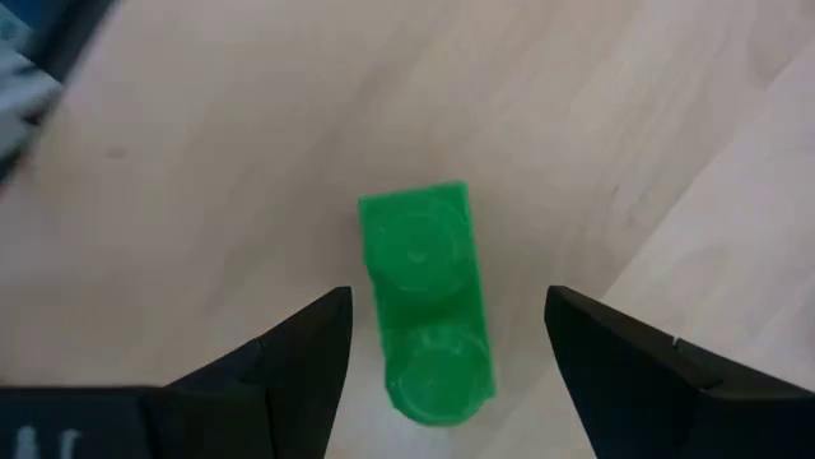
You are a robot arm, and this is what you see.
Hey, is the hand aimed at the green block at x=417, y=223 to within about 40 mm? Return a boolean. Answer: true
